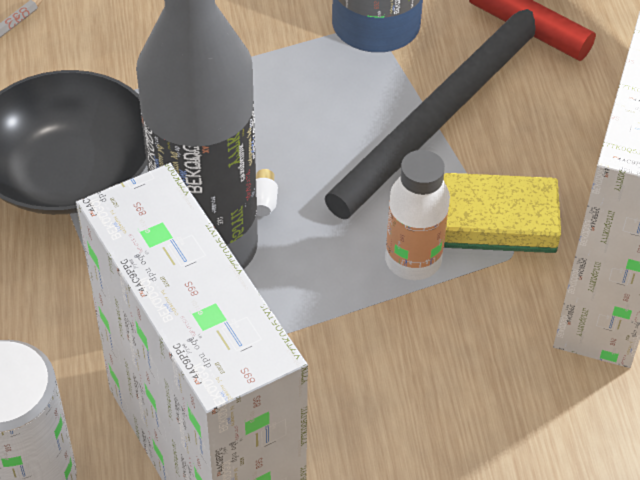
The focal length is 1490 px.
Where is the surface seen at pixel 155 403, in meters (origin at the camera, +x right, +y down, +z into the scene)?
(-0.100, 0.099, 0.906)

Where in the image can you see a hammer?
(458, 93)

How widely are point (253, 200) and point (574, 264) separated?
23.3 cm

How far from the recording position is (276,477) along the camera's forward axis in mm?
884

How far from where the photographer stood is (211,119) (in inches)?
37.84

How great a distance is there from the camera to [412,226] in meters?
1.052

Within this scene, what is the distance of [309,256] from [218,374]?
31.9cm

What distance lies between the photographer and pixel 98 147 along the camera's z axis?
1171 millimetres

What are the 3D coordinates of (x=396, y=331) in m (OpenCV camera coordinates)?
(0.055, 0.066, 1.072)

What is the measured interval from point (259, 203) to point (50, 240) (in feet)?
0.523

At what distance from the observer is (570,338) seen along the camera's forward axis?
1050 mm

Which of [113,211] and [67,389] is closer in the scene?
[113,211]

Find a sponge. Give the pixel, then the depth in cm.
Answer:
(503, 213), 111.0 cm

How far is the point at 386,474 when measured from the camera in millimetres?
1000

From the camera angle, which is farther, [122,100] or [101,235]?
[122,100]

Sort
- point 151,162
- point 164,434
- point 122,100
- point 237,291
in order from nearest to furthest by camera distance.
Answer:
point 237,291
point 164,434
point 151,162
point 122,100

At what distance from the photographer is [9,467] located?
0.913m

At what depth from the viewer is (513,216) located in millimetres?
1108

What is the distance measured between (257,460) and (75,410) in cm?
21.7
